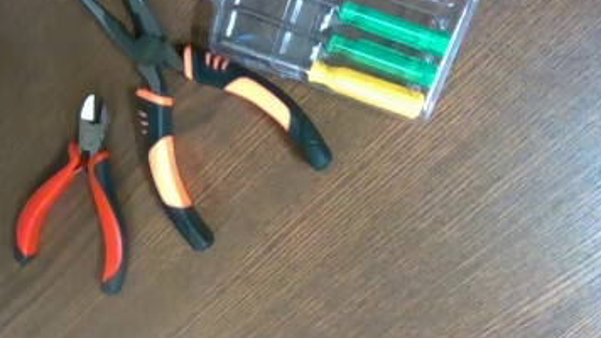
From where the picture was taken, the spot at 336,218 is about 292 mm away.
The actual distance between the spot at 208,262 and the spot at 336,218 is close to 77 mm.
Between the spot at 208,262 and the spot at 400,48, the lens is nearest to the spot at 400,48.
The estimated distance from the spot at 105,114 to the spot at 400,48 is 161 mm.
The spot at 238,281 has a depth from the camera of 304 mm.
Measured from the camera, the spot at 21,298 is 325 mm away.
